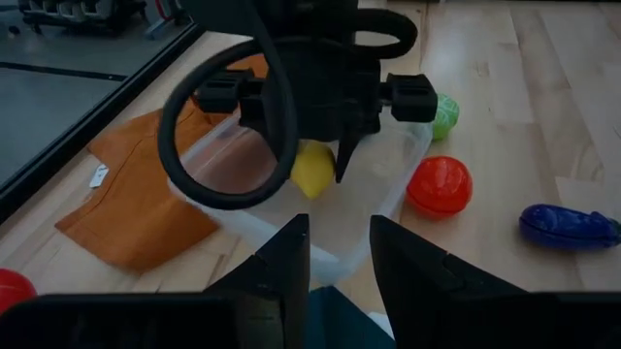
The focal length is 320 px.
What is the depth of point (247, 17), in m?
0.14
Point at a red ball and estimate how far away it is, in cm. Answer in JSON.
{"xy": [439, 195], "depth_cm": 25.8}
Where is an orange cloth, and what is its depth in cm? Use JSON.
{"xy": [134, 224], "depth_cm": 29.3}
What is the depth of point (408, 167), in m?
0.24
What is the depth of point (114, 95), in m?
0.43
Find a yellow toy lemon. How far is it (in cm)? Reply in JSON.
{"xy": [313, 166], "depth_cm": 28.2}
